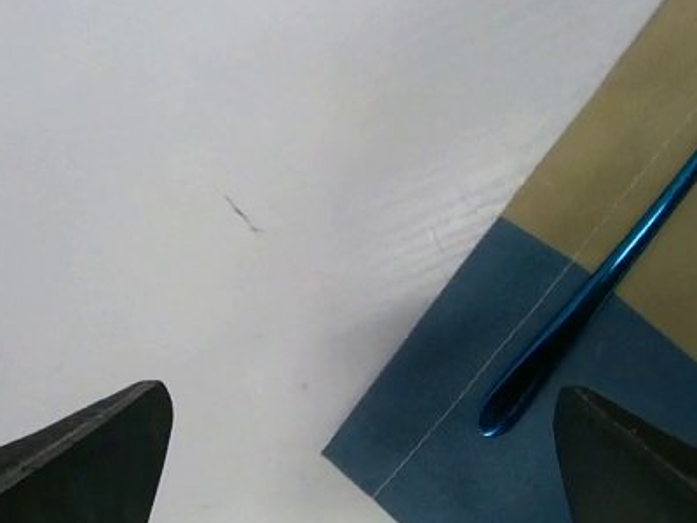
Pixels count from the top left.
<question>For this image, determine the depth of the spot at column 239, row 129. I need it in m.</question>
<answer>Approx. 0.232 m</answer>
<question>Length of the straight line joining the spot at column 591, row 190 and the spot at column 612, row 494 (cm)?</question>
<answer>Approx. 9.4 cm</answer>
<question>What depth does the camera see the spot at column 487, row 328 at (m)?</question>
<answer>Approx. 0.194 m</answer>
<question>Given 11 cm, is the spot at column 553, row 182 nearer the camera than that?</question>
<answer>Nope</answer>
